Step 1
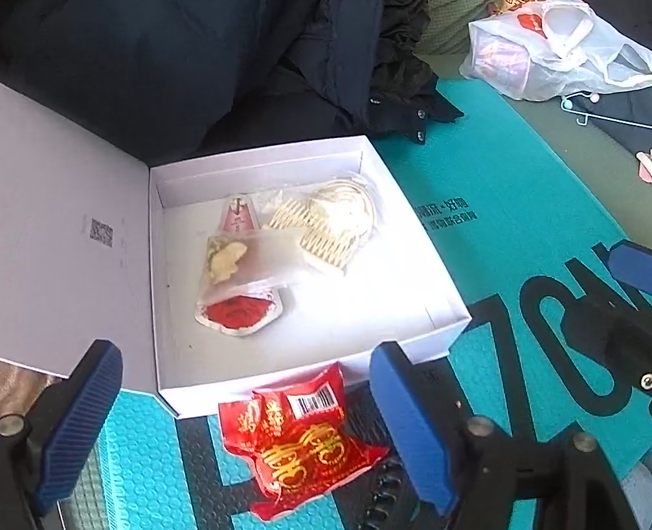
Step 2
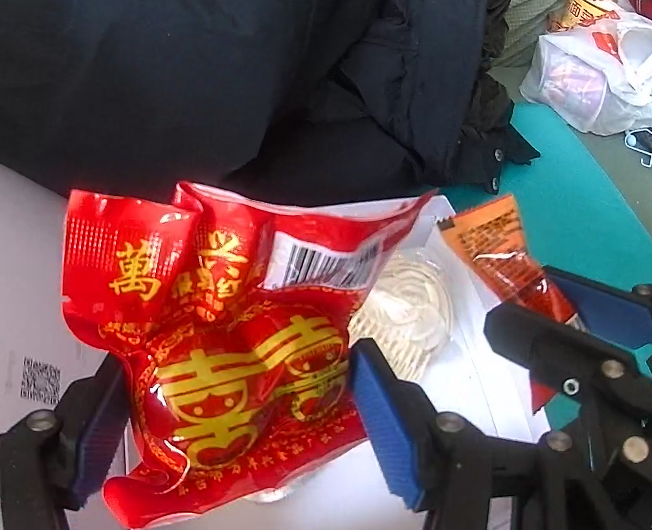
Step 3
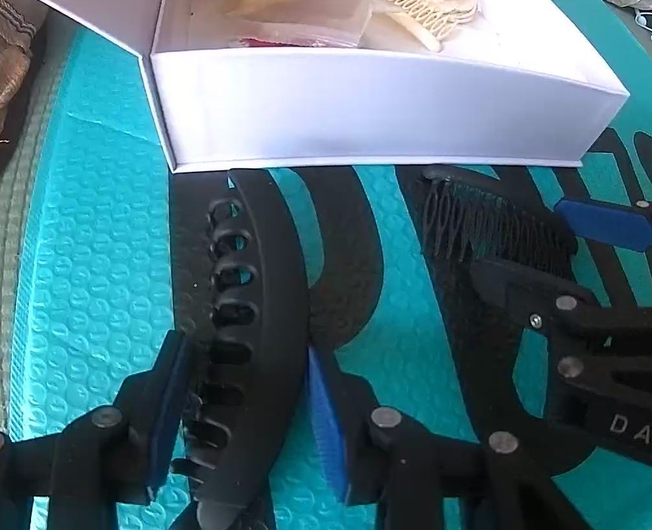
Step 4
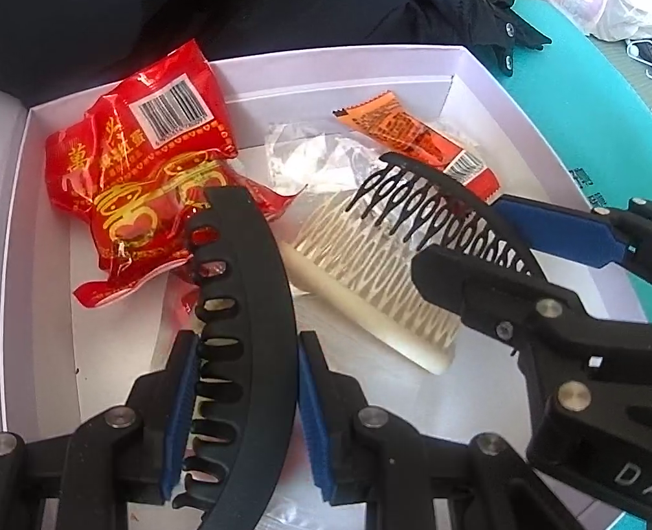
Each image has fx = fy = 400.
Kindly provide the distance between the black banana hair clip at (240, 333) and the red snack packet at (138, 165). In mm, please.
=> 80
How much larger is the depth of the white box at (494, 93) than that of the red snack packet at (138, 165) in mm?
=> 36
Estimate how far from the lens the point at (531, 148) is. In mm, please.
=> 164
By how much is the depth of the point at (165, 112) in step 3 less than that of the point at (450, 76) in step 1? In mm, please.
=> 549
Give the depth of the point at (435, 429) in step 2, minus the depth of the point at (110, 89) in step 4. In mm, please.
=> -51
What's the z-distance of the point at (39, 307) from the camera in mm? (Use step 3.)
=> 117
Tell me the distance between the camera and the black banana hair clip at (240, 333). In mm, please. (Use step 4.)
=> 108
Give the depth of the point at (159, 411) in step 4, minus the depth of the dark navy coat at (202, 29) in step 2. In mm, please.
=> -78
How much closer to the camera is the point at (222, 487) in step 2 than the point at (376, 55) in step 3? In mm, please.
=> 23
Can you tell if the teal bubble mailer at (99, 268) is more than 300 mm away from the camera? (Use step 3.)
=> No
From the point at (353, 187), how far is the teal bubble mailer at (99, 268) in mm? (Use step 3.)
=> 107
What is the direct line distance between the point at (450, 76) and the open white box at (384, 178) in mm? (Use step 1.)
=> 437
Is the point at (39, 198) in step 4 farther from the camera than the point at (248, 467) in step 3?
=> Yes
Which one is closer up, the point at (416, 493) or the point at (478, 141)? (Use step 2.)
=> point at (416, 493)
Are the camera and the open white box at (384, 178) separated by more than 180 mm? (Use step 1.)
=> Yes
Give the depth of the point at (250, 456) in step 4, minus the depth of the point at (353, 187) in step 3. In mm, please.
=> -69
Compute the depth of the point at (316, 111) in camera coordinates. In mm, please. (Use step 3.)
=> 139
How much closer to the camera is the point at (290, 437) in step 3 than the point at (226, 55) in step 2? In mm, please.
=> 48
